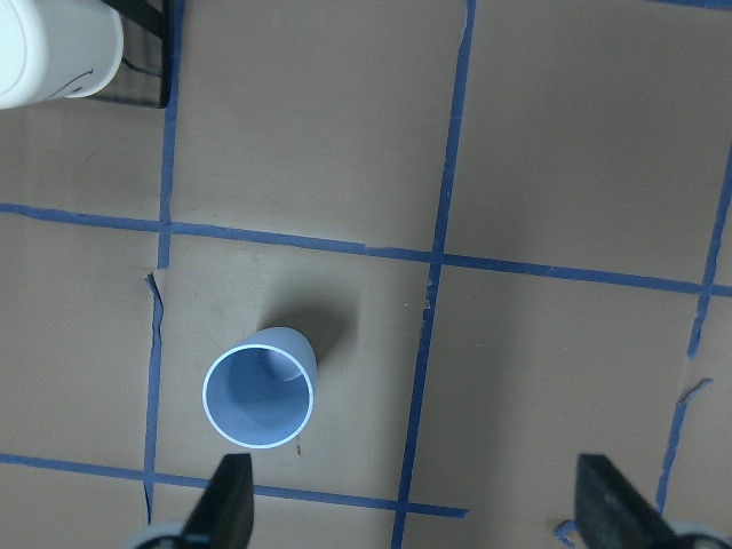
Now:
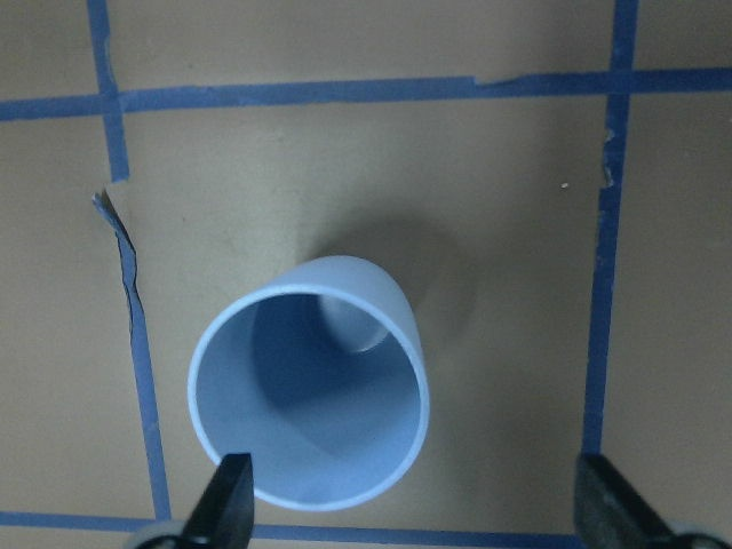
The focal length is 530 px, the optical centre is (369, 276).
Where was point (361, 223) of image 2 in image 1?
[296, 310]
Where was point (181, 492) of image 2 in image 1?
[164, 455]
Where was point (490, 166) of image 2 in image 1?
[368, 289]
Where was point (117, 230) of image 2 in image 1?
[155, 295]
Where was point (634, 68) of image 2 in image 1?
[444, 252]
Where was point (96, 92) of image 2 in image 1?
[157, 220]
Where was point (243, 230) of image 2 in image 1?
[229, 305]
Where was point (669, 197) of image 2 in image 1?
[457, 318]
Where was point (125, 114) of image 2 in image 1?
[172, 234]
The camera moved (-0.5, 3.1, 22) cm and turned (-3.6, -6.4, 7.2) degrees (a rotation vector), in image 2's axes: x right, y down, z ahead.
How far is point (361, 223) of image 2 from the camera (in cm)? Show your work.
Same point in image 1: (296, 310)
Lens distortion: small
Without the rotation = (296, 310) rotated by (3.6, 6.4, -7.2) degrees = (358, 282)
Parallax in y = 282 − 223 = 59 px
Pixels from centre = 282 − 276 = 6 px
Depth = (focal length × move down − pixels from centre × move ahead) ÷ parallax = (530 × 3.1 − 6 × 22) ÷ 59 = (1643 − 132) ÷ 59 = 1511 ÷ 59 = 25.6 cm
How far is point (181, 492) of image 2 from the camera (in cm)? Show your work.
Same point in image 1: (164, 455)
Lens distortion: small
Without the rotation = (164, 455) rotated by (3.6, 6.4, -7.2) degrees = (253, 433)
Parallax in x = 253 − 181 = 72 px
Pixels from centre = 253 − 369 = -116 px
Depth = (focal length × move right − pixels from centre × move ahead) ÷ parallax = (530 × (-0.5) − (-116) × 22) ÷ 72 = (-265 − (-2552)) ÷ 72 = 2287 ÷ 72 = 31.8 cm
